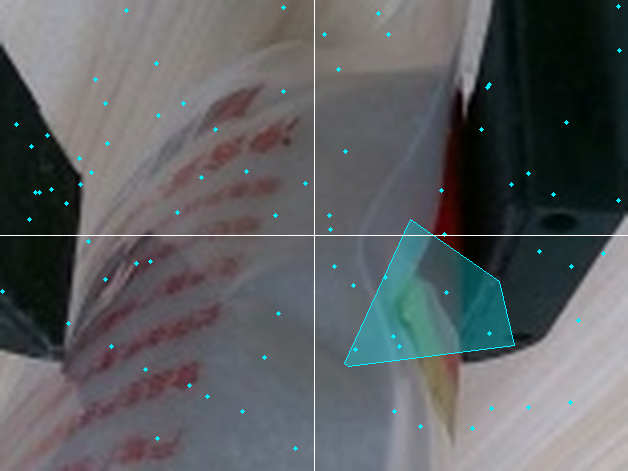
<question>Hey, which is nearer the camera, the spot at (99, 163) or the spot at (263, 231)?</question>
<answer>The spot at (263, 231).</answer>
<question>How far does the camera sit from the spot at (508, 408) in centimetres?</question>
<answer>Around 21.1 centimetres.</answer>
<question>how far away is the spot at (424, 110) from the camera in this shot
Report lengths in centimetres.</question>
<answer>Around 9.7 centimetres.</answer>
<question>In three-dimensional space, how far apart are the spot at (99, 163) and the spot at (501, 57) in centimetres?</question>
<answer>Around 11.6 centimetres.</answer>
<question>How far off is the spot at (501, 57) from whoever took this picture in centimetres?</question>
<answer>Around 8.2 centimetres.</answer>
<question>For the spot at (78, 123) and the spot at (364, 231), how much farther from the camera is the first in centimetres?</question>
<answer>Around 9.0 centimetres.</answer>
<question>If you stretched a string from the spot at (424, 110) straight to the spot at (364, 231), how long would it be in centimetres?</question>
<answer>Around 1.9 centimetres.</answer>
